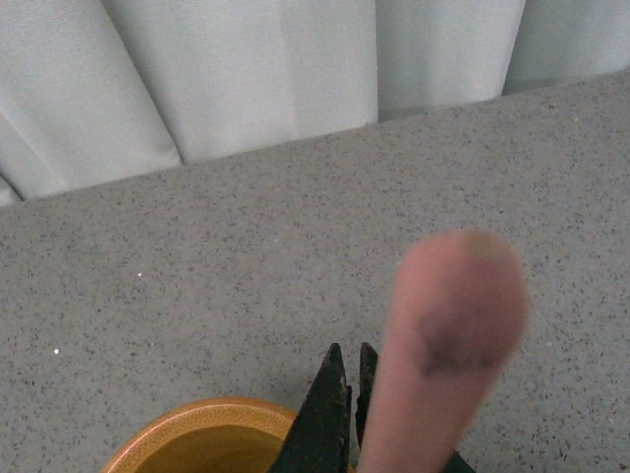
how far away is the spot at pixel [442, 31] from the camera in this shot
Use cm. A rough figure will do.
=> 35 centimetres
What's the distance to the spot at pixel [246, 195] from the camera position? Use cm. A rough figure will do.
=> 34 centimetres
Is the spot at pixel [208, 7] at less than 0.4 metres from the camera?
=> yes
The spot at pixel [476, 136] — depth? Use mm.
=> 358 millimetres
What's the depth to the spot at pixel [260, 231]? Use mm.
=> 323 millimetres
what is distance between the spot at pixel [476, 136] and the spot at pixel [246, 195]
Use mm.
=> 182 millimetres
